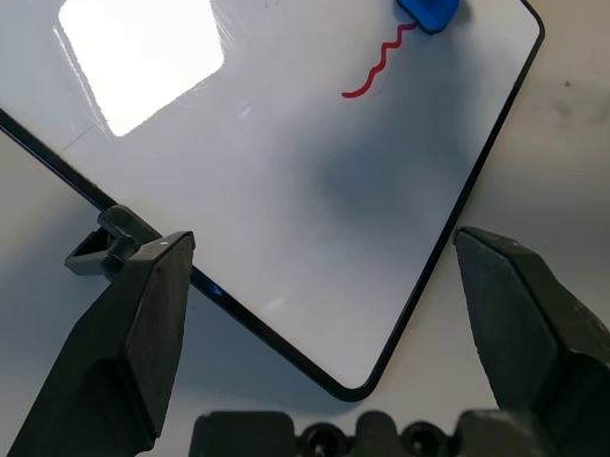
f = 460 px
distance from the surface at (x=317, y=304) to the surface at (x=12, y=354) is roughly 13.0 cm
The real-world distance between the surface at (x=450, y=387) and the surface at (x=298, y=103) is approximately 13.9 cm.
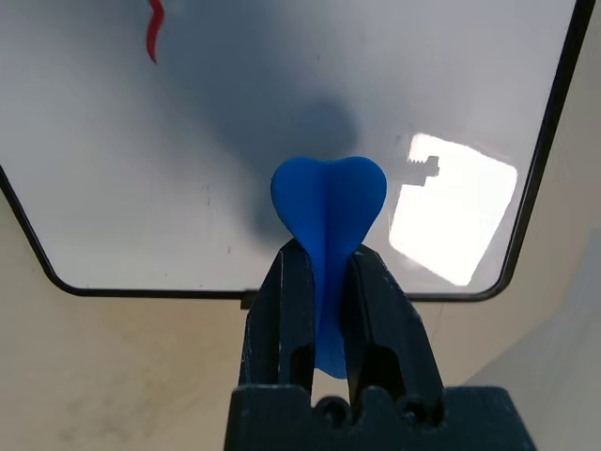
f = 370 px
distance from the surface at (x=327, y=297) to the small bright blue eraser near (x=328, y=211) is roughly 2.5 cm
The real-world distance between the surface at (x=322, y=200) and the surface at (x=357, y=177) is approximately 1.2 cm.
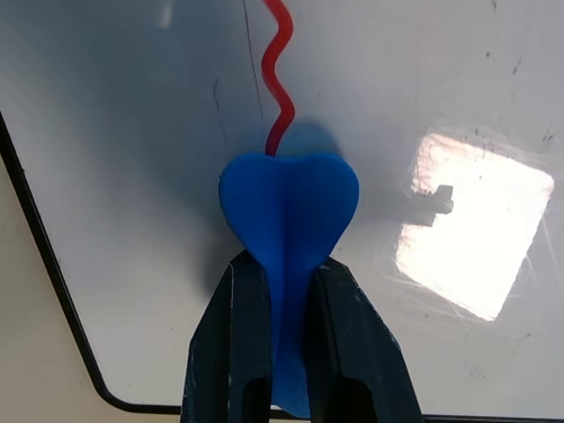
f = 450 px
distance from the small bright blue bone-shaped eraser near (x=288, y=217) to the surface at (x=125, y=102) is roughly 5.7 cm
The real-world distance between the surface at (x=538, y=290) and the surface at (x=167, y=179) is approximately 12.6 cm.
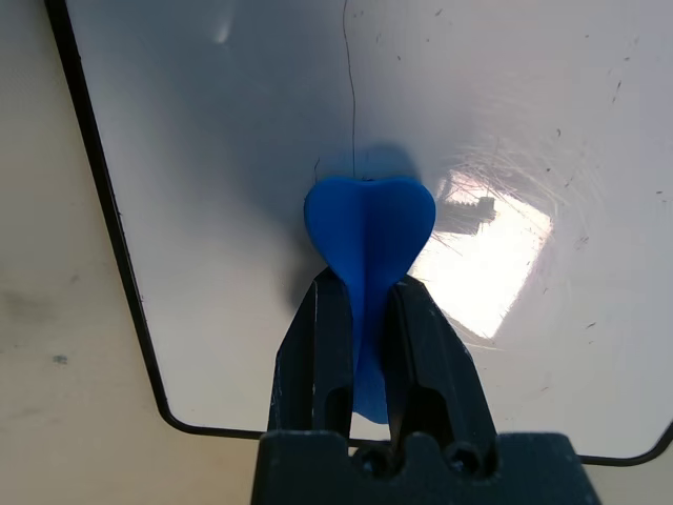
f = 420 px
distance from the blue eraser near (x=368, y=225) to the surface at (x=409, y=287) is roughly 1.9 cm
The real-world distance between the surface at (x=468, y=419) and the surface at (x=542, y=223) is approximately 7.7 cm.
